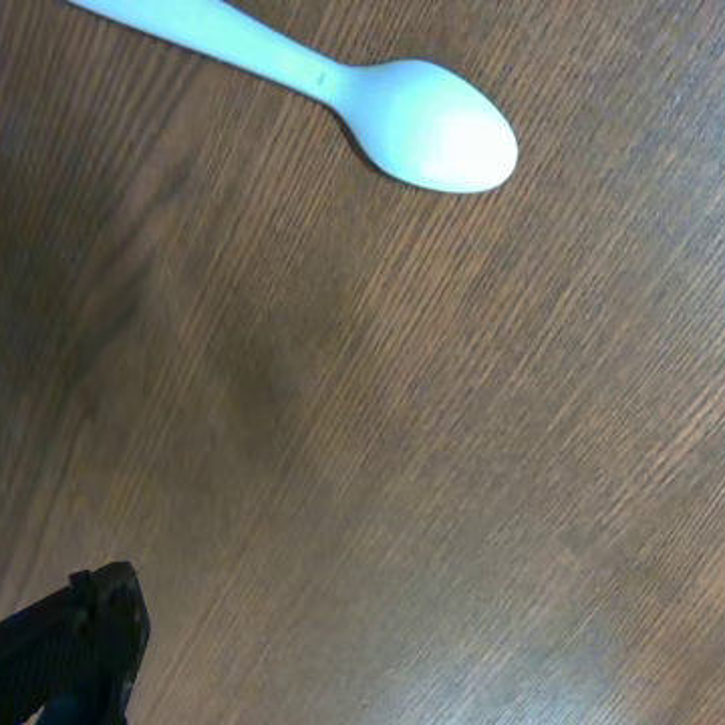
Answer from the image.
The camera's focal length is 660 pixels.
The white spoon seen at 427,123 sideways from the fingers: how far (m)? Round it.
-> left by 0.01 meters
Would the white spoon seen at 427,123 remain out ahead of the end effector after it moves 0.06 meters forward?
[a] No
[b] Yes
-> [b] Yes
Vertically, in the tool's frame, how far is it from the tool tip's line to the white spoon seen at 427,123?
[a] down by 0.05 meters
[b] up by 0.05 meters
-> [b] up by 0.05 meters
